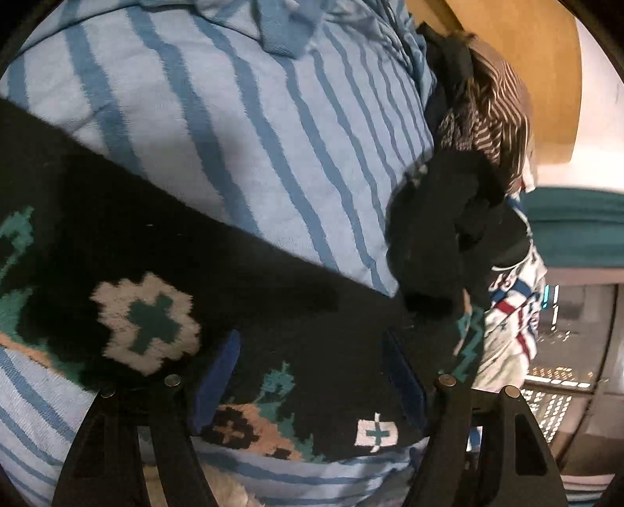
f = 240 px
pixel (476, 109) distance from lens: 26.0 centimeters
pixel (430, 94) distance from lens: 29.2 centimeters
pixel (412, 70) distance from lens: 26.8 centimeters
pixel (167, 410) distance from lens: 5.0 centimeters
pixel (427, 101) distance from lens: 30.0 centimeters
pixel (439, 114) distance from lens: 30.2 centimeters
camera depth of pixel (430, 77): 27.0 centimeters
straight-line distance pixel (412, 70) to pixel (430, 94): 5.0 centimeters
